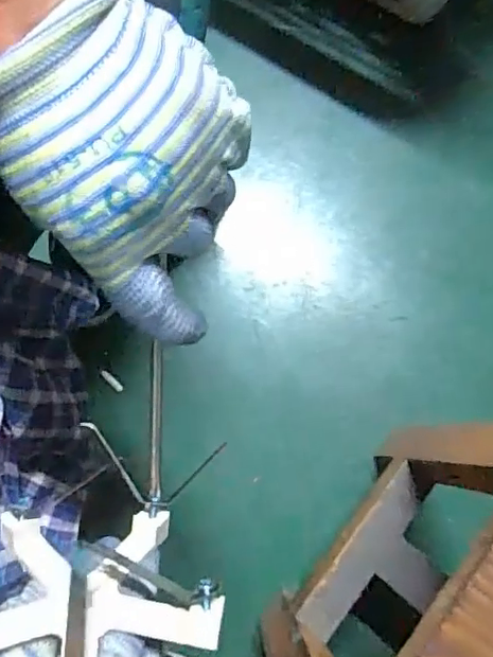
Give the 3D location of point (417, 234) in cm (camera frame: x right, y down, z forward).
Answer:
(21.9, -12.3, 75.5)

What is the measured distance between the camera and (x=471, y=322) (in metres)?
0.737

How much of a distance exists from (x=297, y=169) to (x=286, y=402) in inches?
11.57

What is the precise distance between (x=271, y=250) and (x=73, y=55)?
0.542 m

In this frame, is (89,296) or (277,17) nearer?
(89,296)

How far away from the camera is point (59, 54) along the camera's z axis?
19.3 centimetres

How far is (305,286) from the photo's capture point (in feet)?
2.385

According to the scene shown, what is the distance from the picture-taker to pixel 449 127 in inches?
30.12

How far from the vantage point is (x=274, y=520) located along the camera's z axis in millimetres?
665

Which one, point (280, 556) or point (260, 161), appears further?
point (260, 161)

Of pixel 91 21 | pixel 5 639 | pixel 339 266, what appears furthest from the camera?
pixel 339 266

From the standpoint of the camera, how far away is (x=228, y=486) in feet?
2.226

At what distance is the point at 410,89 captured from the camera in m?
0.767

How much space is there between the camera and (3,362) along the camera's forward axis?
1.349 ft

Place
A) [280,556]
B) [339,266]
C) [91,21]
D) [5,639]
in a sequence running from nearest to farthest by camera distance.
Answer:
[91,21], [5,639], [280,556], [339,266]

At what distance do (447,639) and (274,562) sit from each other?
388mm

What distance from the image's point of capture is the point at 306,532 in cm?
65.8

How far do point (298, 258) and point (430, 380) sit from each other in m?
0.215

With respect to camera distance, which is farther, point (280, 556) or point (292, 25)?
point (292, 25)

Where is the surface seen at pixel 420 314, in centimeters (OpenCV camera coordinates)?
(21.4, -2.1, 73.6)

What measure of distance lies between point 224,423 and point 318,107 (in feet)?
1.375

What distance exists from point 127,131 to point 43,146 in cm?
2.9

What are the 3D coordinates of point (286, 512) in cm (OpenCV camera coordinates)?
(4.4, 19.6, 66.7)
